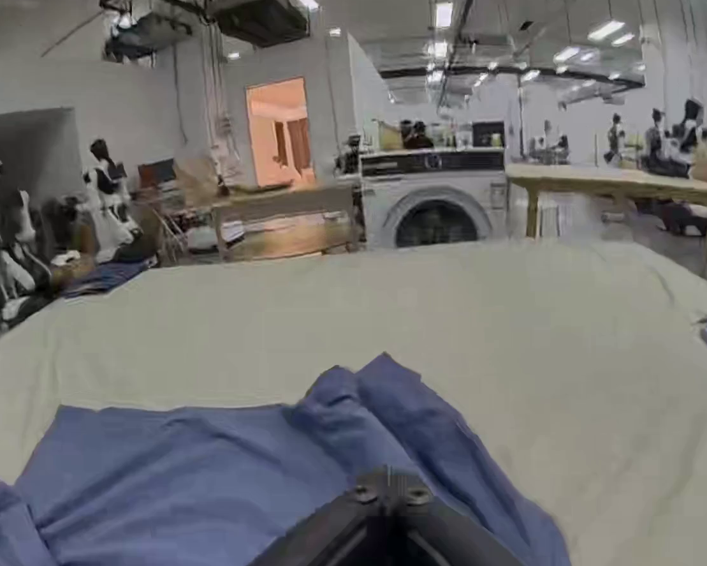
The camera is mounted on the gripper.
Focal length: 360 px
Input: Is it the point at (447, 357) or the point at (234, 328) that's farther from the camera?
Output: The point at (234, 328) is further.
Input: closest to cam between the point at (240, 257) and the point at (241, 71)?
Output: The point at (240, 257) is nearer.
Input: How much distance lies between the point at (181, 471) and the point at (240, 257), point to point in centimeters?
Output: They're about 168.1 centimetres apart.
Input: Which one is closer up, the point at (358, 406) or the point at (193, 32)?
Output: The point at (358, 406).
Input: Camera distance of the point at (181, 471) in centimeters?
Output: The camera is 31.7 centimetres from the point at (181, 471).
